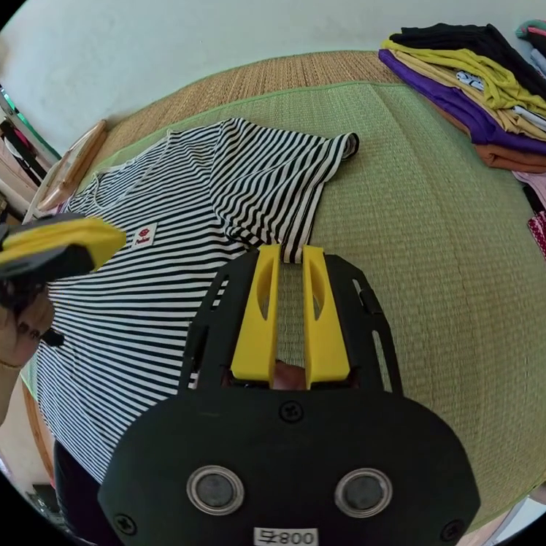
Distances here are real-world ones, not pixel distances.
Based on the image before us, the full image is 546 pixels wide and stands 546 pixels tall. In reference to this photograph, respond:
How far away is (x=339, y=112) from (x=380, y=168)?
0.510 feet

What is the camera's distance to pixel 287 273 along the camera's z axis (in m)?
0.213

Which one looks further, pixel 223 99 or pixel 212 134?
pixel 223 99

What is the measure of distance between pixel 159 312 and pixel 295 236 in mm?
194

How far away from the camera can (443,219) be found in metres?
0.175

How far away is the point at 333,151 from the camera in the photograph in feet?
0.716

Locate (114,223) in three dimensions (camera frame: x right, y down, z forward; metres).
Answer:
(-0.322, -0.089, 0.335)

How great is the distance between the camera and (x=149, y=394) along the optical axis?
8.13 inches

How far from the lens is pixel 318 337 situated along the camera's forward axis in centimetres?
7.2

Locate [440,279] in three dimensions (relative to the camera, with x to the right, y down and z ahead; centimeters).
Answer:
(16.7, 1.1, 16.2)

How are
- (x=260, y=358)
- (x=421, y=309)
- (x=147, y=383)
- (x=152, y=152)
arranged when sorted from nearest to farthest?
(x=260, y=358) < (x=421, y=309) < (x=147, y=383) < (x=152, y=152)

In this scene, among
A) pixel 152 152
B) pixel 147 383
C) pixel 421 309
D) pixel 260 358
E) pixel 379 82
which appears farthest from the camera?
pixel 152 152

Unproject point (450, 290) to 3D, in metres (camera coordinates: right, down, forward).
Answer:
(0.175, 0.022, 0.156)

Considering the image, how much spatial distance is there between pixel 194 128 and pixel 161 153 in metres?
0.090

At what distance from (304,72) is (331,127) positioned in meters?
0.276

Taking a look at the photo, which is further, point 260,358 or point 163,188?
point 163,188

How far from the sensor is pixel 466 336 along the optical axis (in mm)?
138

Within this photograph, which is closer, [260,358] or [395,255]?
[260,358]

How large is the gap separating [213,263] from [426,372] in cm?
25.3

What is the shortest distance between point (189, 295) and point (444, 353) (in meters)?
0.278

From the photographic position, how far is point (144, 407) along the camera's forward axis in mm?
202

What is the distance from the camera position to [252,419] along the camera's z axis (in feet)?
0.154

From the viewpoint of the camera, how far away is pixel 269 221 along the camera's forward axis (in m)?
0.229
